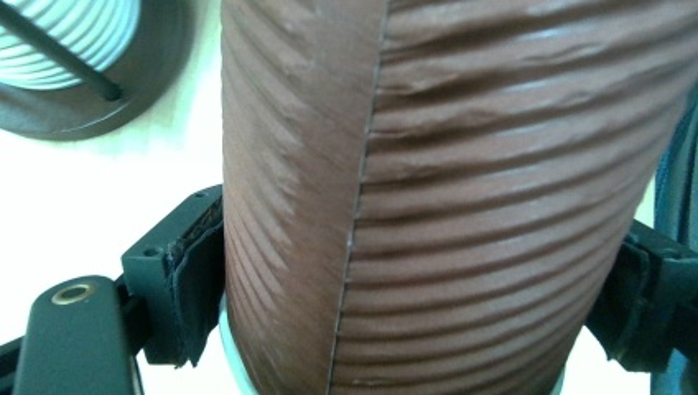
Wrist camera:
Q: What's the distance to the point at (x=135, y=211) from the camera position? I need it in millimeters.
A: roughly 157 mm
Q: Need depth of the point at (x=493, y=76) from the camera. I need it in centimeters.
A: roughly 3.6 cm
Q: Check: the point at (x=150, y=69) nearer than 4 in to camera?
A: no
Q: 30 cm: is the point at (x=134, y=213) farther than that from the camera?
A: no
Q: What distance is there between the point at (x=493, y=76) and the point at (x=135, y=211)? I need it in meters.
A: roughly 0.163 m
